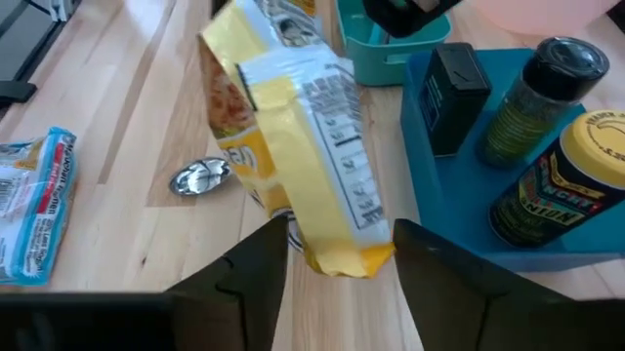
After spinning the image half a turn, is the blue tray @ (459, 185) on the right-hand side?
A) yes
B) no
-> B
If you counted objects on each side of the photo's vertical midline, which side's count, left or right, would leave out the blue tray @ (459, 185)?
A) right
B) left
-> B
